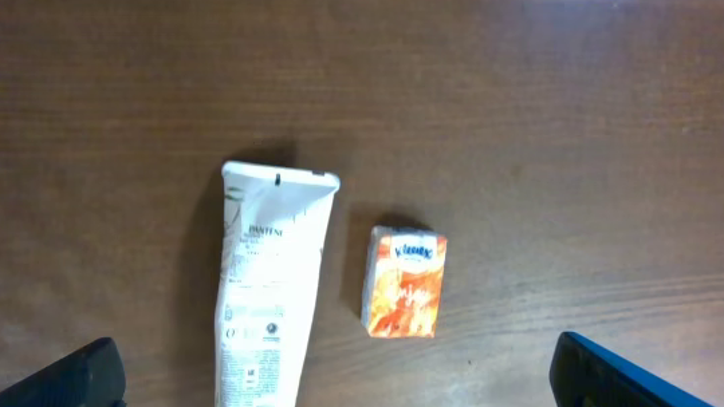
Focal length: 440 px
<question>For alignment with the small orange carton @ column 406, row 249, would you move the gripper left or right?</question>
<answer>right</answer>
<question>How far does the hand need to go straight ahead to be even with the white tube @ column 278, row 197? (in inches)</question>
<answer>approx. 6.8 in</answer>
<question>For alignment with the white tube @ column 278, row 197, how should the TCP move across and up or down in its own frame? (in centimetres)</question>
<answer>left: 3.7 cm, down: 4.1 cm</answer>
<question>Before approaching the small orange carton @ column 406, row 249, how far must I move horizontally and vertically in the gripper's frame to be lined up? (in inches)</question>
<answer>right: 1.8 in, down: 3.4 in</answer>
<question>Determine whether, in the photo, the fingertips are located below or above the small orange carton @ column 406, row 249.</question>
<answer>below</answer>
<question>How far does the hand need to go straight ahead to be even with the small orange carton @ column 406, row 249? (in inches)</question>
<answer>approx. 7.3 in</answer>
